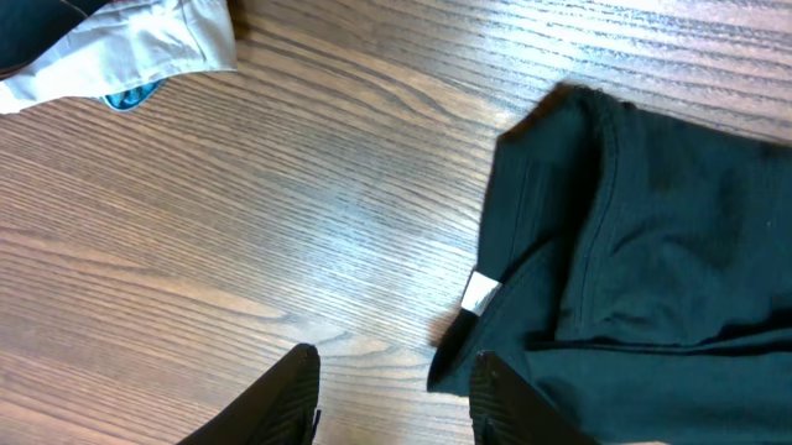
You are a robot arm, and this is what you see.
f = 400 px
Operator: To be placed on the white garment at (146,41), does the black cloth at (636,234) have to go down or up in the frame?
Robot: up
Operator: Locate the black cloth at (636,234) first; is the white garment at (146,41) on its left or right side in the image?
Robot: left
